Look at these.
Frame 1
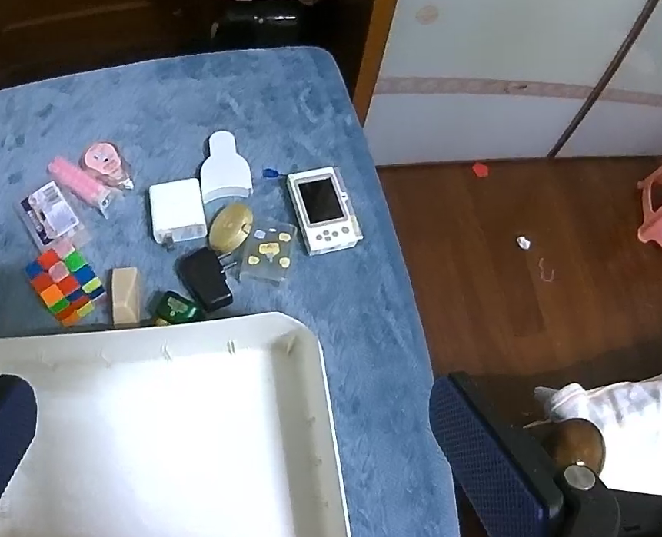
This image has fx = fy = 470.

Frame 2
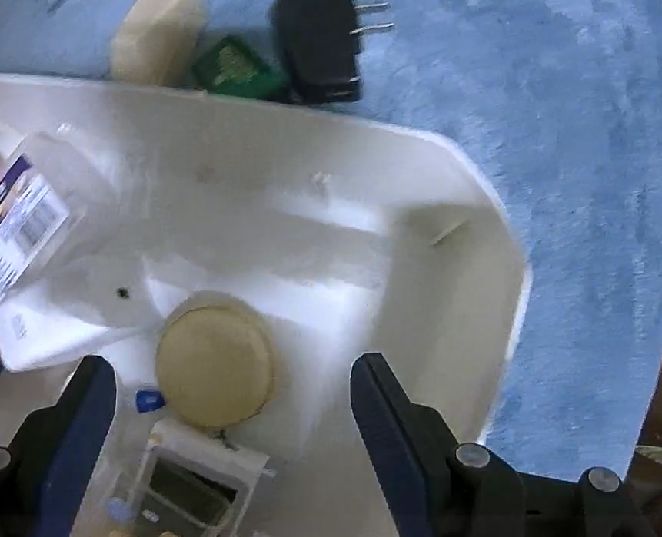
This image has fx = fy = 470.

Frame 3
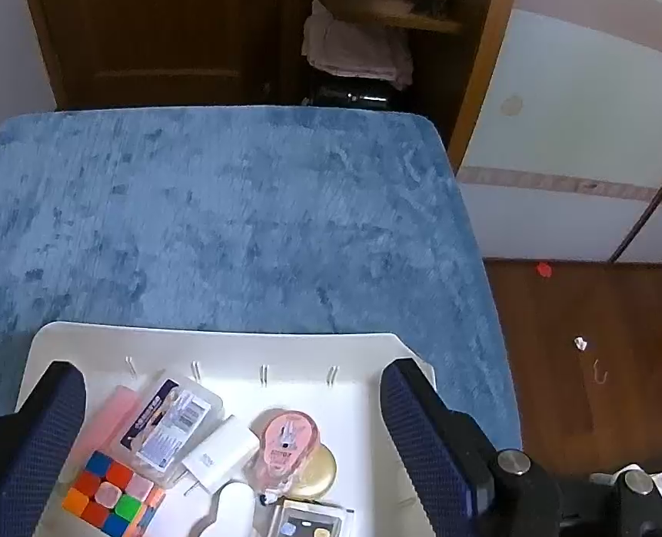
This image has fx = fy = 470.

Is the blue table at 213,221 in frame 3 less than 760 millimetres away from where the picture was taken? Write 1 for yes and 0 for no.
1
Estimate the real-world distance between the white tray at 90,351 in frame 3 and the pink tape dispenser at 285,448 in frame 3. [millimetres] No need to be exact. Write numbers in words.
One hundred eighty millimetres
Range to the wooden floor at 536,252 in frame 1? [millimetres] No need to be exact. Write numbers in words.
One thousand three hundred twenty-six millimetres
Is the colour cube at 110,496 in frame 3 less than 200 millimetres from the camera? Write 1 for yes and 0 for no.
0
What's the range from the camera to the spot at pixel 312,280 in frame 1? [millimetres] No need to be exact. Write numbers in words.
Four hundred sixty-seven millimetres
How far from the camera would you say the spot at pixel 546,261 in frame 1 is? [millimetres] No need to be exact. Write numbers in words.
One thousand three hundred twenty millimetres
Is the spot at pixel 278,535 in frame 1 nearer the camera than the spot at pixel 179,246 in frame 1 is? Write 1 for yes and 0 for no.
1
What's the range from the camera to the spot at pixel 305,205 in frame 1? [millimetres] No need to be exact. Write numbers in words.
Four hundred seventy-six millimetres
